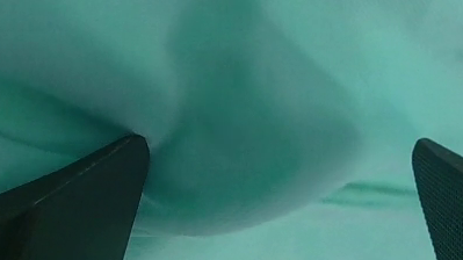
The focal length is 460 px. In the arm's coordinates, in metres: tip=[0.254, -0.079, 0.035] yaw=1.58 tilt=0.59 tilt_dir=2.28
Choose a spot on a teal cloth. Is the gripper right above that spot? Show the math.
Teal cloth: at (282, 33)
Going straight down, the gripper lands at: (265, 135)
Error right in the picture ≈ 0.009 m
Error up in the picture ≈ 0.034 m
Picture right, in the arm's axes = (cos(yaw), sin(yaw)) = (cos(1.58), sin(1.58)) = (-0.009, 1.000)
Picture up, in the arm's axes = (-sin(yaw), cos(yaw)) = (-1.000, -0.009)
Move = error right * picture right + error up * picture up = 0.009 * (-0.009, 1.000) + 0.034 * (-1.000, -0.009) = (-0.034, 0.009) m
New position = tip + move = (0.254, -0.079) + (-0.034, 0.009) = (0.220, -0.070) m
Length of the move = sqrt((-0.034)^2 + 0.009^2) = 0.035 m
Lined up (within 0.02 m)? 0.035 >= 0.02, so no
